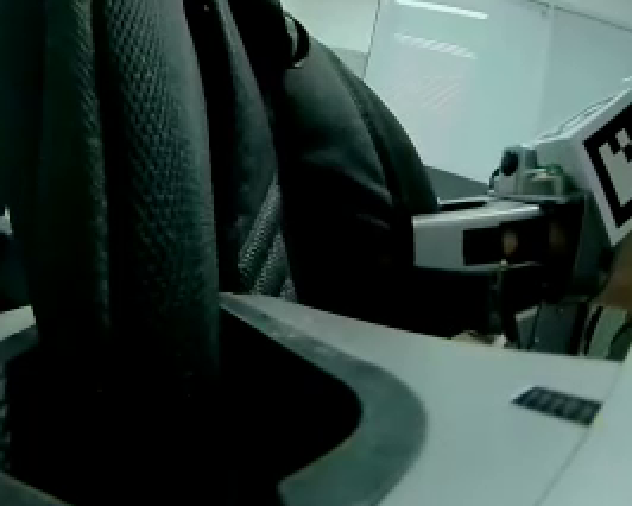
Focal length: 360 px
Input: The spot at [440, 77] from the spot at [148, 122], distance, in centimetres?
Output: 326 centimetres
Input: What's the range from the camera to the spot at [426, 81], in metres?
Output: 2.86 metres
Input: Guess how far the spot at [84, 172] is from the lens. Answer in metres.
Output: 0.06 metres
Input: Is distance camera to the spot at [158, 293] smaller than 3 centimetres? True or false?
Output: false
